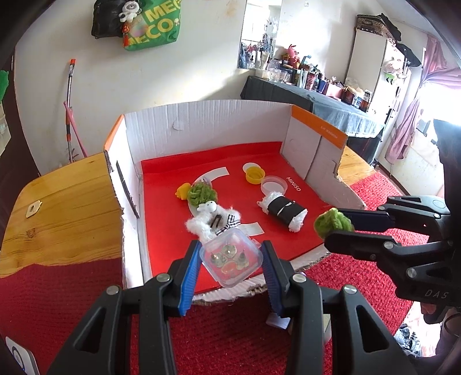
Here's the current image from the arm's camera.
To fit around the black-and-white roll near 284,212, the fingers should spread 3.1 centimeters.
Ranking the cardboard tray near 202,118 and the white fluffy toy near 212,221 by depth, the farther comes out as the cardboard tray.
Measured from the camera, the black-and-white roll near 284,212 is 20.8 centimeters away.
